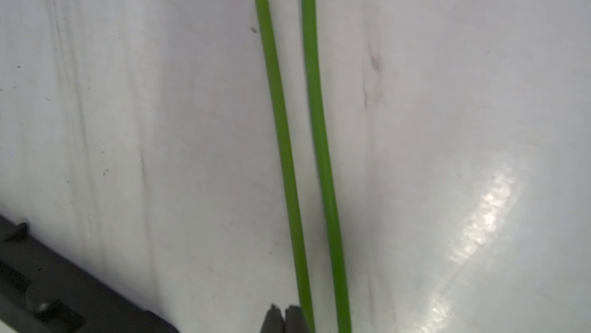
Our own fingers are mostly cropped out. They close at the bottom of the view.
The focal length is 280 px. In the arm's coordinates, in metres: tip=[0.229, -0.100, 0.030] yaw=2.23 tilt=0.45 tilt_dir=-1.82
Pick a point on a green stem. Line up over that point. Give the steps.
Green stem: at (262, 4)
Where the gripper would land: (297, 290)
Offset right in the picture ~ -0.014 m
Offset up in the picture ~ 0.103 m
Picture right, in the arm's axes = (cos(yaw), sin(yaw)) = (cos(2.23), sin(2.23)) = (-0.612, 0.790)
Picture up, in the arm's axes = (-sin(yaw), cos(yaw)) = (-0.790, -0.612)
Move = offset right * picture right + offset up * picture up = -0.014 * (-0.612, 0.790) + 0.103 * (-0.790, -0.612) = (-0.073, -0.074) m
Goal = tip + move = (0.229, -0.100) + (-0.073, -0.074) = (0.156, -0.174) m
Length of the move = sqrt((-0.073)**2 + (-0.074)**2) = 0.104 m
Lined up already (within 0.02 m)? 0.104 >= 0.02, so no
